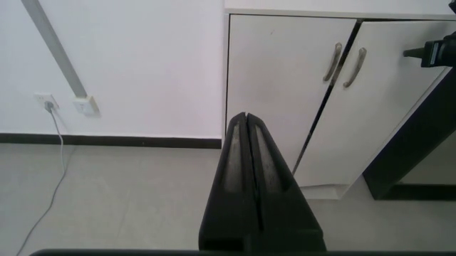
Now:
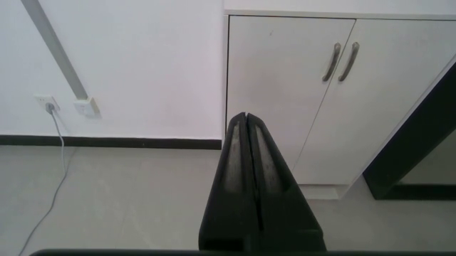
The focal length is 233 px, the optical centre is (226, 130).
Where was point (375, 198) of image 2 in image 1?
[374, 198]
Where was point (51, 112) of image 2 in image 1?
[50, 110]
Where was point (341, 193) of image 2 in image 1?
[341, 193]
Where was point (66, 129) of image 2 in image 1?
[65, 128]
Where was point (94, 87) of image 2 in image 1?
[93, 85]
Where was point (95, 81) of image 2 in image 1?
[94, 79]
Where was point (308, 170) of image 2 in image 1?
[308, 170]
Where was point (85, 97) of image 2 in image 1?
[85, 96]
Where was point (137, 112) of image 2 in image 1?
[137, 111]
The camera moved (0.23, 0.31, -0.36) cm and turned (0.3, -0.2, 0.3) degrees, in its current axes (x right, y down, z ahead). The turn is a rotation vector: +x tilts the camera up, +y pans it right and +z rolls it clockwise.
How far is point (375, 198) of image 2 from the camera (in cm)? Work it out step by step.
In image 1: (374, 198)
Lens distortion: small
Without the rotation = (374, 198) rotated by (-0.3, 0.2, -0.3) degrees = (376, 199)
Shift in x = 376 - 375 = 1 px, too small to triangulate
Depth: about 111.7 cm
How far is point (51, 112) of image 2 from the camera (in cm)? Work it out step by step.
In image 1: (50, 110)
Lens distortion: small
Without the rotation = (50, 110) rotated by (-0.3, 0.2, -0.3) degrees = (51, 112)
Shift in x = 51 - 51 = 0 px, too small to triangulate
Depth: about 108.8 cm
